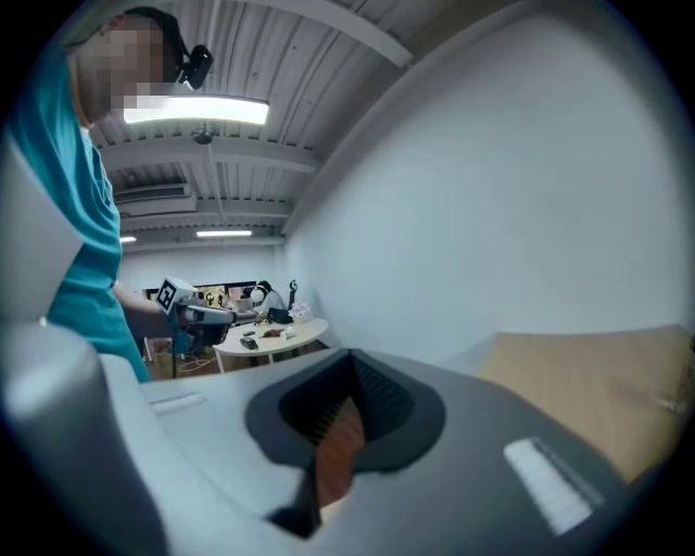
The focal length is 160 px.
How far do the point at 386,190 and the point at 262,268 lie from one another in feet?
13.67

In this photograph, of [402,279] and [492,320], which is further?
[402,279]

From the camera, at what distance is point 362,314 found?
1542mm

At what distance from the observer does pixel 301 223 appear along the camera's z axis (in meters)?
2.79

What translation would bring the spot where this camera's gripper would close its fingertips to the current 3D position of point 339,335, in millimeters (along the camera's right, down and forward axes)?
(-114, 726, 1842)

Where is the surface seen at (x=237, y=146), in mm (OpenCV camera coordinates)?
(-1239, -1393, 1348)

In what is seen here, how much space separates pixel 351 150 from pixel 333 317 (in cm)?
191.3

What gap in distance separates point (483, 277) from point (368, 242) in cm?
90.2

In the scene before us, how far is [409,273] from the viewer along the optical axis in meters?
1.06

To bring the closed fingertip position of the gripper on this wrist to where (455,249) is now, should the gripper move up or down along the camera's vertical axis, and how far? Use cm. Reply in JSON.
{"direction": "up", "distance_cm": 17.4}

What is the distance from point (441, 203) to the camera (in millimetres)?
829

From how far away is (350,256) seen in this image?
1.62m

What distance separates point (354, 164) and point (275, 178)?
158.0 cm

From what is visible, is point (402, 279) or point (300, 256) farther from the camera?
point (300, 256)

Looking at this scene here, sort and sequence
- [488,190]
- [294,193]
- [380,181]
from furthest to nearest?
[294,193]
[380,181]
[488,190]

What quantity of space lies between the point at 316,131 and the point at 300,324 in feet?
6.84

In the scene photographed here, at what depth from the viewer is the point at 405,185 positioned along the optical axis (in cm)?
101.4

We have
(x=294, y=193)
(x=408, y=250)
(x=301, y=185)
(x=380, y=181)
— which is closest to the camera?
(x=408, y=250)

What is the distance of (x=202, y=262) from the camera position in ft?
11.27

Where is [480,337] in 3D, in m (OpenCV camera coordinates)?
(0.681, 0.340, 0.690)

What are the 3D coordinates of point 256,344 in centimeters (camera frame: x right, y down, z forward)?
(-53.8, 42.6, 84.2)

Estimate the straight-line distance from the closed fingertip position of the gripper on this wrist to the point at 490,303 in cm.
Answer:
89.2

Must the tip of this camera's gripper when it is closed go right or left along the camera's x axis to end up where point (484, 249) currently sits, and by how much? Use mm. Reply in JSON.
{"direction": "right", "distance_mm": 666}

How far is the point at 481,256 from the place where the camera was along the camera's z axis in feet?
2.24

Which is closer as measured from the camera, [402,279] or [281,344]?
[281,344]

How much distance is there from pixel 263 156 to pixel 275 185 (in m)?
1.06

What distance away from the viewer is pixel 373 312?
1.41 meters
